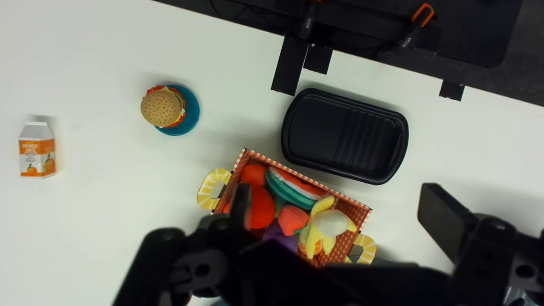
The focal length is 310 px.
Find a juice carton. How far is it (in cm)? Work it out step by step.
Location: (38, 150)
Edges: (36, 121), (37, 177)
Apparent size = √((37 − 36)² + (177 − 121)²) = 56 px
Physical size ≈ 10.7 cm
Depth = focal length × physical size / apparent size = 310 × 10.7 / 56 = 59.2 cm
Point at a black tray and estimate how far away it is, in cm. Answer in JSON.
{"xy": [316, 131], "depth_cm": 64.4}
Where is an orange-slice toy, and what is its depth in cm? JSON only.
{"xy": [317, 246], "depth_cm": 60.0}
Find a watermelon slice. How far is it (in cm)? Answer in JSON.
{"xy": [293, 187], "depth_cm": 56.1}
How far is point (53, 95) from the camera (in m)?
0.603
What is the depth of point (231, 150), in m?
0.643
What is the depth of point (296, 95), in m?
0.633
